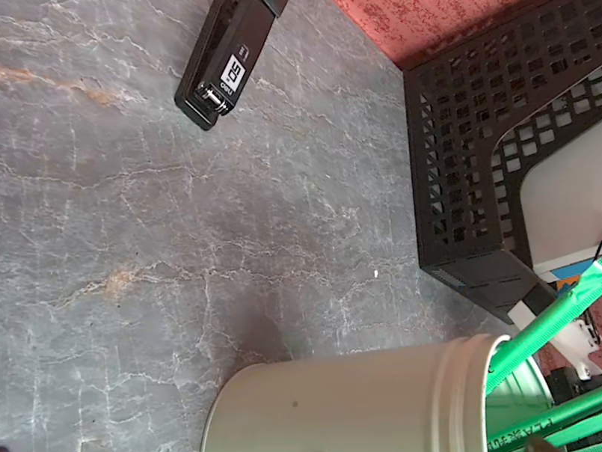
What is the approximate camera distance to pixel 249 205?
14.22 inches

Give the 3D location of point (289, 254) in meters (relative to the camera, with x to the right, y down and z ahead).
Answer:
(-0.010, 0.018, 0.384)

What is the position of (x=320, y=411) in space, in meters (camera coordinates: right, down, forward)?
(0.008, 0.082, 0.250)

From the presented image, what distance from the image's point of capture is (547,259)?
22.18 inches

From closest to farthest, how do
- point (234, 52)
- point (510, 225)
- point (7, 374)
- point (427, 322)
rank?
1. point (7, 374)
2. point (234, 52)
3. point (427, 322)
4. point (510, 225)

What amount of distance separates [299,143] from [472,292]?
0.994 ft

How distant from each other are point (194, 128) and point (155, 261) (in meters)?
0.094

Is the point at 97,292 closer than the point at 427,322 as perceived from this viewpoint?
Yes

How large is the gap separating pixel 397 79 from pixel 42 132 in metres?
0.488

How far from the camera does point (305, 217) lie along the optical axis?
41.3 cm

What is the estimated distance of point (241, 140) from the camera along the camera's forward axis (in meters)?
0.370

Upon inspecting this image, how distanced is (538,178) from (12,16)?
1.814 ft

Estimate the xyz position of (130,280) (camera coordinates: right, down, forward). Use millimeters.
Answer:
(-93, 27, 270)

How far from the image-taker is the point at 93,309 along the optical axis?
0.250m

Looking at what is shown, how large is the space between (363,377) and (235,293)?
11.2cm

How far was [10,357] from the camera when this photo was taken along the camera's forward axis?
0.703 ft

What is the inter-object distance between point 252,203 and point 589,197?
38.2cm

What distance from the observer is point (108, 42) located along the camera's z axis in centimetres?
29.2

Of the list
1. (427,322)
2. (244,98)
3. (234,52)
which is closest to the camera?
(234,52)

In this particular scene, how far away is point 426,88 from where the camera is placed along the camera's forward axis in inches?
24.66

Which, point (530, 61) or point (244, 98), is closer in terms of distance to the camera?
point (244, 98)

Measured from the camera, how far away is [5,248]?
0.221m

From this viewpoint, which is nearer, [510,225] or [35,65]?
[35,65]
